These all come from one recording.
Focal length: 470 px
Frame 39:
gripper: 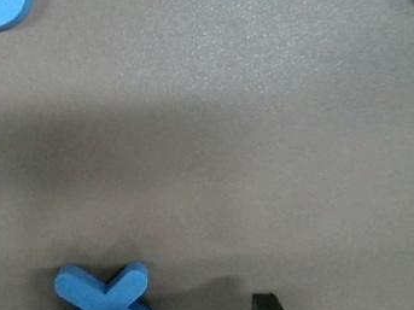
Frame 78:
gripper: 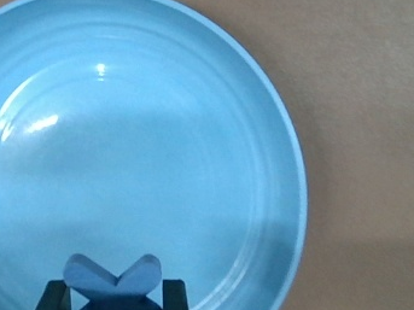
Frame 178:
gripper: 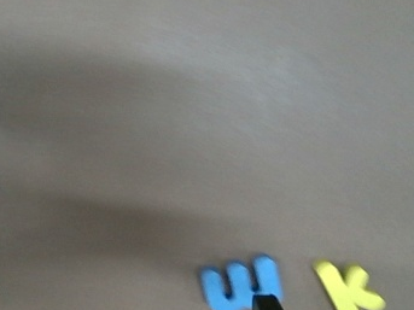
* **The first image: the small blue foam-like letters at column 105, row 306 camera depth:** 16cm.
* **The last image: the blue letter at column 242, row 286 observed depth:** 24cm.
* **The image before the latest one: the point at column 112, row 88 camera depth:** 23cm.
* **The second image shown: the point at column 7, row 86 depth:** 23cm.
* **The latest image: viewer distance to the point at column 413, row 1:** 24cm.
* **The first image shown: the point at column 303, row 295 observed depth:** 17cm.
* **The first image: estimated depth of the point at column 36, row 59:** 15cm.
